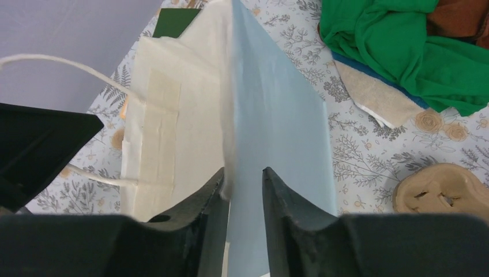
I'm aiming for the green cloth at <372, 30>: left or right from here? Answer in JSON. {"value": "right"}
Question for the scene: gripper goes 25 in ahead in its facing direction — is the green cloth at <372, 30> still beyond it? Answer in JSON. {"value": false}
